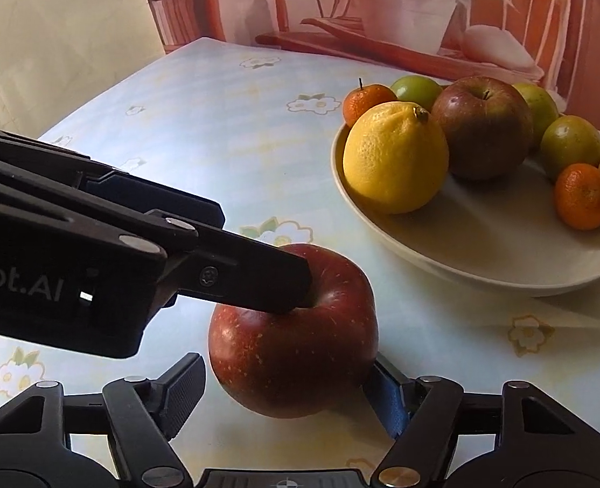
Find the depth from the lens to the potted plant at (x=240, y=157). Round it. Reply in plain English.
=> I can't spot any potted plant.
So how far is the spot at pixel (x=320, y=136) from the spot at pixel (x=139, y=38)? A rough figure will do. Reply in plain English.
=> Straight line: 829 mm.
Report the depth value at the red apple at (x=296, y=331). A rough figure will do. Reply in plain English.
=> Depth: 109 mm.
